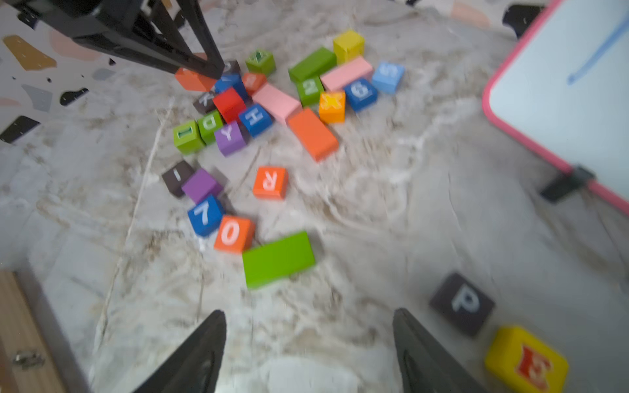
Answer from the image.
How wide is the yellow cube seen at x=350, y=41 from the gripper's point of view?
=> 3.8 cm
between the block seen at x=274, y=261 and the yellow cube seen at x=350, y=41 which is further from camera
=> the yellow cube
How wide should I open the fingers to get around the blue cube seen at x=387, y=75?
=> 3.1 cm
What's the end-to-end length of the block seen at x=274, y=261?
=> 5.9 cm
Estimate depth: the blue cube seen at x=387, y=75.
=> 25.8 cm
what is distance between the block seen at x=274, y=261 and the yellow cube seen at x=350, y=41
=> 25.7 cm
